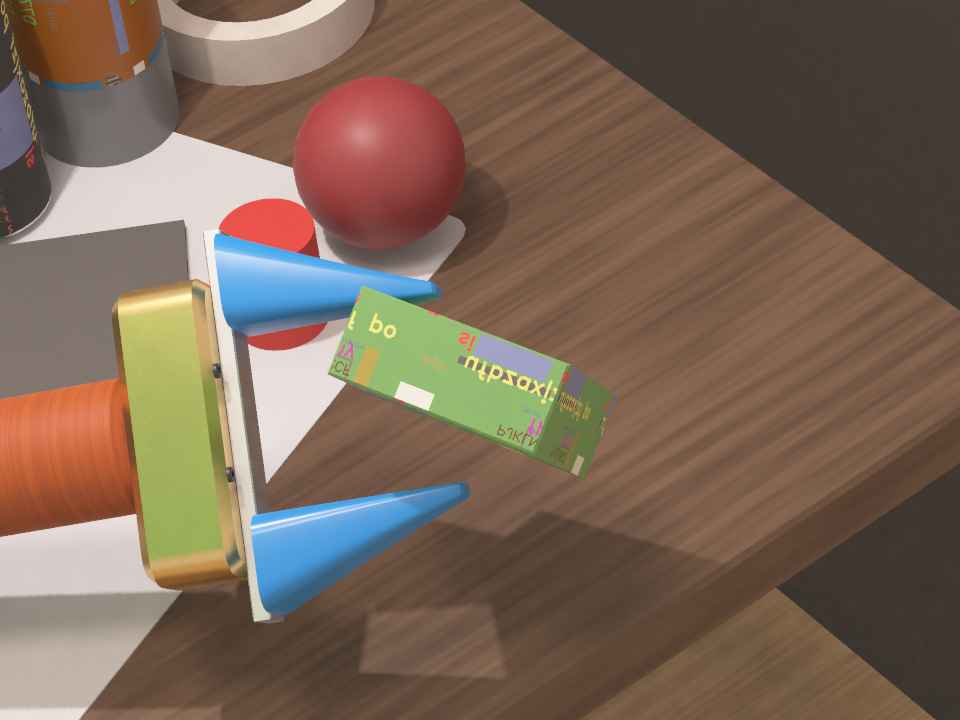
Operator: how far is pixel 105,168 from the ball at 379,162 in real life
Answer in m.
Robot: 0.152 m
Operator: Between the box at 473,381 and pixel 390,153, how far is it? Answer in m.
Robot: 0.226 m
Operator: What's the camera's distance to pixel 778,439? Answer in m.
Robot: 1.087 m
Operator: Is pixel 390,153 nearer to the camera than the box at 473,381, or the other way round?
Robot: The box at 473,381
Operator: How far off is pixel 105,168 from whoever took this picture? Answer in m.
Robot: 1.230 m
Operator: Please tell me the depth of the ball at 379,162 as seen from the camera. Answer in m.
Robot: 1.132 m
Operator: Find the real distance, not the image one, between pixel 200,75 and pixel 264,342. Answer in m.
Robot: 0.171 m
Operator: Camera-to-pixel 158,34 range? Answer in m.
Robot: 1.214 m
